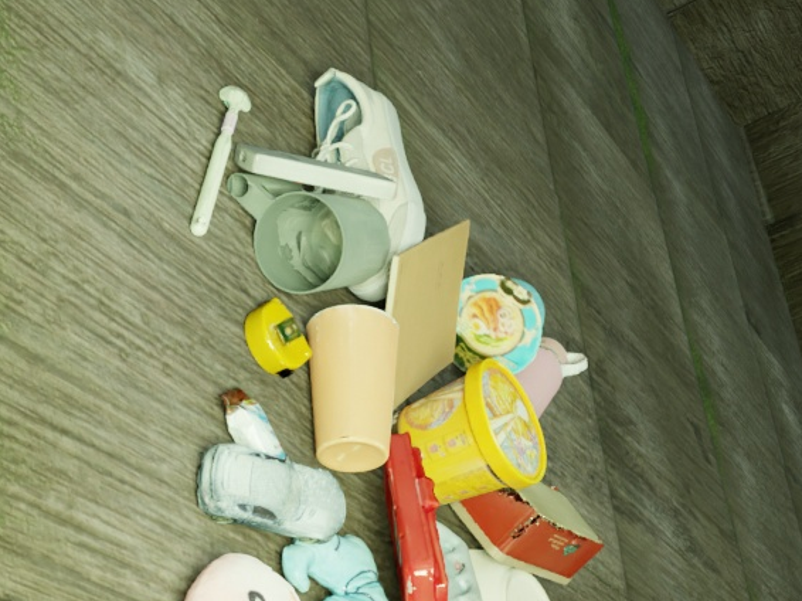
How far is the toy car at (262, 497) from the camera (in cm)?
92.2
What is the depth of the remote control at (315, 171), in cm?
111.2
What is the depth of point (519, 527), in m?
1.23
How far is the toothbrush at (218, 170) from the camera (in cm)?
106.4
